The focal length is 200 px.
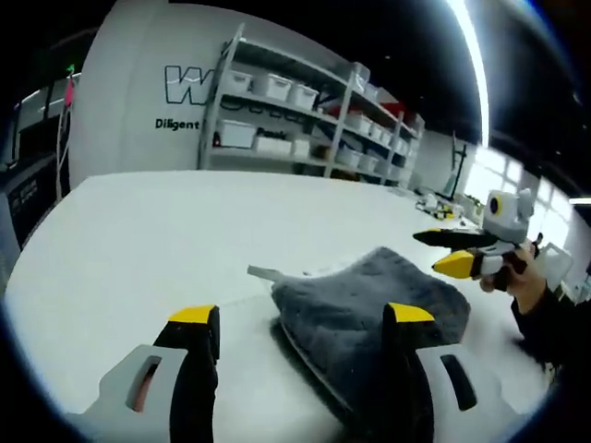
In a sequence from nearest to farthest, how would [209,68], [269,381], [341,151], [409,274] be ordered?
[269,381] → [409,274] → [209,68] → [341,151]

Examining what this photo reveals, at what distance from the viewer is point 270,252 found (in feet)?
0.937

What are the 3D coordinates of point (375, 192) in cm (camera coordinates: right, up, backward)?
(42.4, 15.9, -102.7)

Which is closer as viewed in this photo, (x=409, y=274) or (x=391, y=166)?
(x=409, y=274)

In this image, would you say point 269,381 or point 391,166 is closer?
point 269,381

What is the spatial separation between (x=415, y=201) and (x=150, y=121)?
8.533ft

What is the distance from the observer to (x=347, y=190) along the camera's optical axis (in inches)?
33.58

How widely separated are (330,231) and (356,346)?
0.302m

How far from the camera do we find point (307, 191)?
0.665 meters

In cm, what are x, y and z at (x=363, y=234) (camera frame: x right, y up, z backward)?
(14.6, -3.1, -42.8)

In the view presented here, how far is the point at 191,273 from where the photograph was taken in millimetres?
202

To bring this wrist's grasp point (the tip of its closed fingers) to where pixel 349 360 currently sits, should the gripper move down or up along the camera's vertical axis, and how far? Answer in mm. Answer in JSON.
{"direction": "down", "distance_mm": 43}

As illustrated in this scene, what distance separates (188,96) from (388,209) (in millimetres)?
2251

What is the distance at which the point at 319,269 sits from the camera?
0.896ft

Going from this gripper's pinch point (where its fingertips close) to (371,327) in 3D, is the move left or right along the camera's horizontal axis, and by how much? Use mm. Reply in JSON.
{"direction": "right", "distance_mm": 57}

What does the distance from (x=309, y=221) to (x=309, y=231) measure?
54mm

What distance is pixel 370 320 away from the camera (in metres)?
0.131

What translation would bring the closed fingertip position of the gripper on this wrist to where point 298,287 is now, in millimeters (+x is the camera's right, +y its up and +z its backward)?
(2, -7, -40)

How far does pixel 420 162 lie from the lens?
4.672 m

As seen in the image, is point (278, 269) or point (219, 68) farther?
point (219, 68)

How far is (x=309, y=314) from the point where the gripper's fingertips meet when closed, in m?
0.032

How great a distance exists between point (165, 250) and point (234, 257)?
10.0 centimetres

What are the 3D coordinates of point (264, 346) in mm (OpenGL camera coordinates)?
(-31, -111, -146)

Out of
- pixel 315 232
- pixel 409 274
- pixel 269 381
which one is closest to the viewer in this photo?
pixel 269 381

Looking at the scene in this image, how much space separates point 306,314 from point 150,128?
2.379 metres

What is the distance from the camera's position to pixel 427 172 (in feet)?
14.953

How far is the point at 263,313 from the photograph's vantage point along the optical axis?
0.182m
